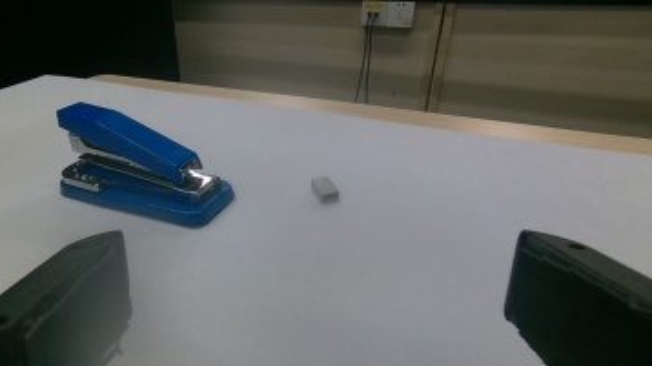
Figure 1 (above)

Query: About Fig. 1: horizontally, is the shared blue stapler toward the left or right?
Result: left
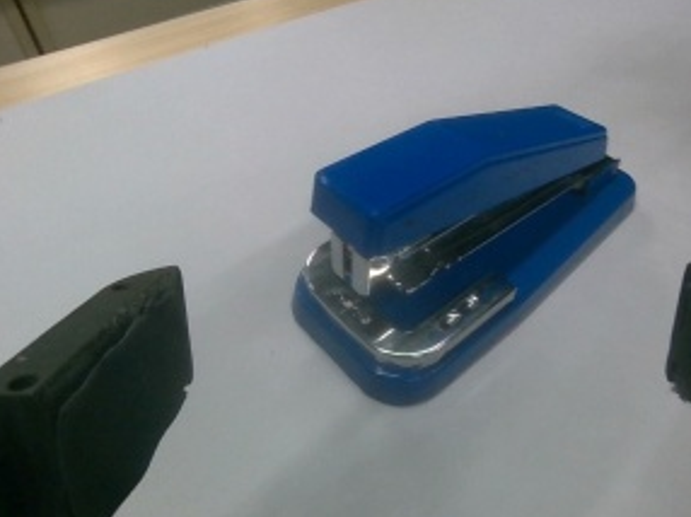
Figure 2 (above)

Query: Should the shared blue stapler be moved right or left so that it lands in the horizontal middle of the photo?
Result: left
